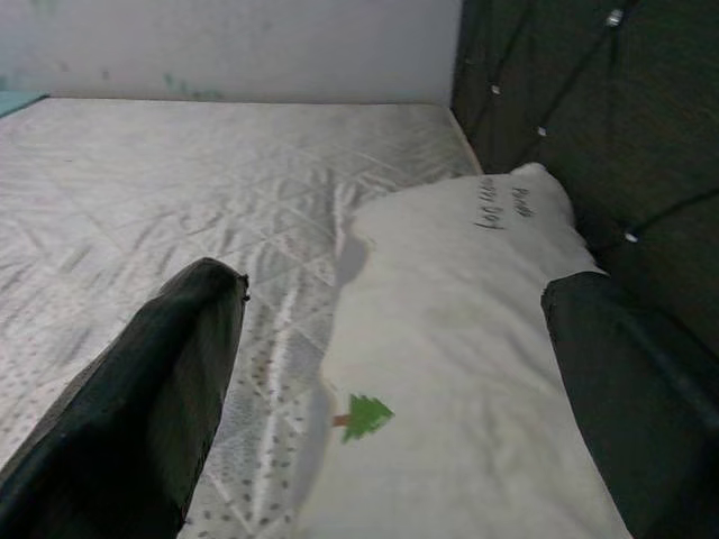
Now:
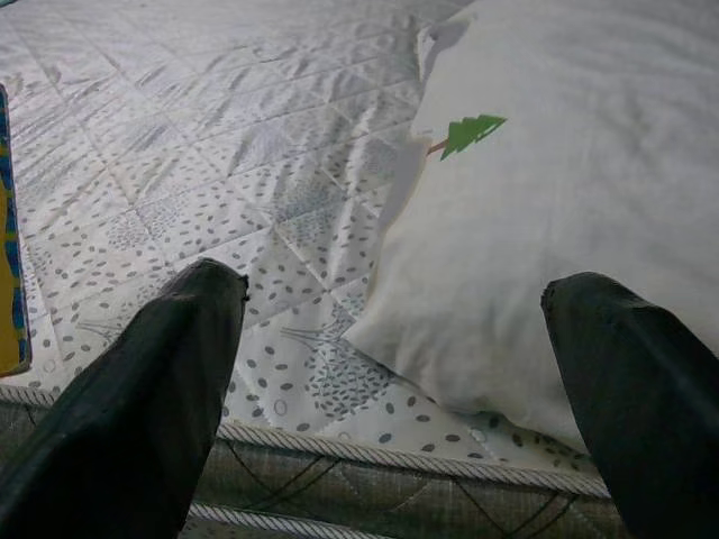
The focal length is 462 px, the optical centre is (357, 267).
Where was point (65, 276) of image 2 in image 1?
out of view
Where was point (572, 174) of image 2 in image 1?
[443, 491]
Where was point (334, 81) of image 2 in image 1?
[257, 258]
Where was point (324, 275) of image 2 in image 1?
[248, 517]
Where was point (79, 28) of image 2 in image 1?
[1, 194]
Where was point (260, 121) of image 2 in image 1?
hidden
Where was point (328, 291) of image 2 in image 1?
[253, 536]
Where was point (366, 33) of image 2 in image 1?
[288, 193]
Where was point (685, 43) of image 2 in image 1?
[527, 339]
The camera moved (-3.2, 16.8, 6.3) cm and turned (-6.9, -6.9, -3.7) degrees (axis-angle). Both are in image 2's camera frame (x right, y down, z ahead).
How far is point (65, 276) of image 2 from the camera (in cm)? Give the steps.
In image 1: out of view, so can't triangulate
Depth by eye ~ 40.2 cm
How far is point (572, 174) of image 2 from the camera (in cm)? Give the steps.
In image 1: (443, 491)
Lens distortion: small
Corrected for the turn = (443, 491) rotated by (6.9, 6.9, 3.7) degrees = (484, 437)
Disparity in y = 437 - 174 = 263 px
Pixels from centre = 437 - 267 = 170 px
Depth = (focal length * move down - pixels from centre * move ahead) / disparity = (462 * 16.8 - 170 * 6.3) / 263 = (7761.6 - 1071) / 263 = 6690.6 / 263 = 25.4 cm
